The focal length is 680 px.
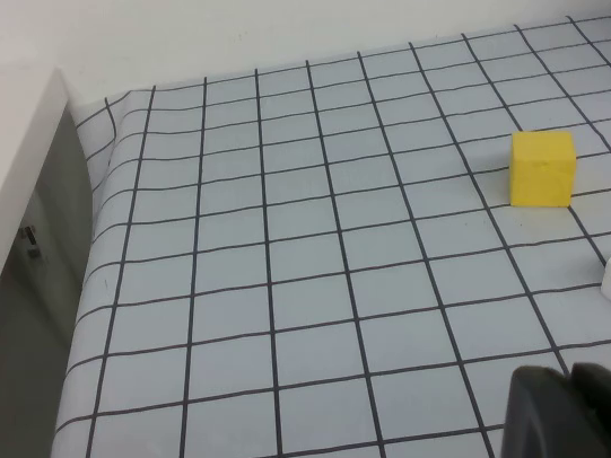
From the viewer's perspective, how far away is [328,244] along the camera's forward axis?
0.468 metres

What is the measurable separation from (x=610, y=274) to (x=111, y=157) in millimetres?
416

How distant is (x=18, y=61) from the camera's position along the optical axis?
0.680m

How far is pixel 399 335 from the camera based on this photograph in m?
0.392

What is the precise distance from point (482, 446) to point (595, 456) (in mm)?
260

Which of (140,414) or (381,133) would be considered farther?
(381,133)

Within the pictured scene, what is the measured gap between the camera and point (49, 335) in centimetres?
80.8

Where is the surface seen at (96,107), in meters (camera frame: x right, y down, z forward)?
(-0.214, -0.124, 0.707)

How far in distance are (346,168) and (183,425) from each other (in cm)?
25.4

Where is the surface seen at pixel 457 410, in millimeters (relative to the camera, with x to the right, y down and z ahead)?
(77, 92, 347)

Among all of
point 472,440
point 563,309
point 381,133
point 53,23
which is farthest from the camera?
point 53,23

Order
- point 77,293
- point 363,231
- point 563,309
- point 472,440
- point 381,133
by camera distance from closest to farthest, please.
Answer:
point 472,440 < point 563,309 < point 363,231 < point 381,133 < point 77,293

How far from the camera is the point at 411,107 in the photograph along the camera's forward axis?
0.601 m

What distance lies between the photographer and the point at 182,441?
35.2cm

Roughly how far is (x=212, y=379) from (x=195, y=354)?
0.023 meters

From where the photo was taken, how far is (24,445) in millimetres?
805

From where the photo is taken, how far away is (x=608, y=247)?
16.81 inches

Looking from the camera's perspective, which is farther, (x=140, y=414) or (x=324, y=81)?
(x=324, y=81)

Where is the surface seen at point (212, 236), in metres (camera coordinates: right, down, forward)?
(-0.066, 0.005, 0.491)

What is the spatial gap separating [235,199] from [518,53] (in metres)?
0.318

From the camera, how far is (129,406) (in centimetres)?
37.5

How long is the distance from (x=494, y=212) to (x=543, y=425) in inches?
15.38

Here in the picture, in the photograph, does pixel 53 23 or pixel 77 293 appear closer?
pixel 53 23
